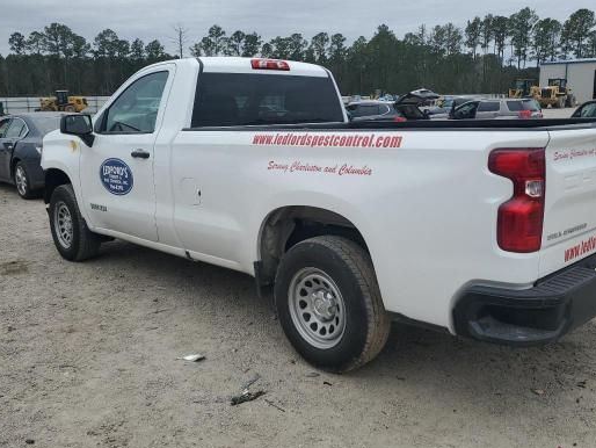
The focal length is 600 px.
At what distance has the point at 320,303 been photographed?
3.87 meters

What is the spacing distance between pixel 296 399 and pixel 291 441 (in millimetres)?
438

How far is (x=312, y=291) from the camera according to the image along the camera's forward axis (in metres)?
3.92

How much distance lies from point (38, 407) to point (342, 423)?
1.80 metres

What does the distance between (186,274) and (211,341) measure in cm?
180

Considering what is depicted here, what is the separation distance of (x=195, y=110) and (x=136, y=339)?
72.2 inches

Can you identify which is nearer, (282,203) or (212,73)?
(282,203)

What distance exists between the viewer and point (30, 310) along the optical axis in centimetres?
532

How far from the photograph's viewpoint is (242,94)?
513 centimetres

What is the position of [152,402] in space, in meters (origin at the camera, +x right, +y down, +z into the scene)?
(-0.88, 1.07, 3.68)

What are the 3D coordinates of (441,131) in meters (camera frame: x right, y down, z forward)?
(0.73, -0.47, 3.05)

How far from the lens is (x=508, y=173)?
2.75 meters

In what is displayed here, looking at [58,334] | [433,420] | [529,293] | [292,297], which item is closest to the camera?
[529,293]

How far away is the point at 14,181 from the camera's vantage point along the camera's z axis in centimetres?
1189

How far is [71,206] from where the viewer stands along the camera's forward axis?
6355 mm

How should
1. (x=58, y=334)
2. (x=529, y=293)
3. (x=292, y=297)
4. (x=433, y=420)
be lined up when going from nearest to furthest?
(x=529, y=293) → (x=433, y=420) → (x=292, y=297) → (x=58, y=334)

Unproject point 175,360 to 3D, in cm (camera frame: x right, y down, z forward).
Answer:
(-85, 95, 425)

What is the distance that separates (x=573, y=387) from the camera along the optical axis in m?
3.69

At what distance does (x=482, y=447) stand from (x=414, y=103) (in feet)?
27.8

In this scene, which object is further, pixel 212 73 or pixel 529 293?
pixel 212 73

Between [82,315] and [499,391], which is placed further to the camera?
[82,315]

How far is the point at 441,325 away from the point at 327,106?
10.1 ft

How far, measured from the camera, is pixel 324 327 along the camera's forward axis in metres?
3.95
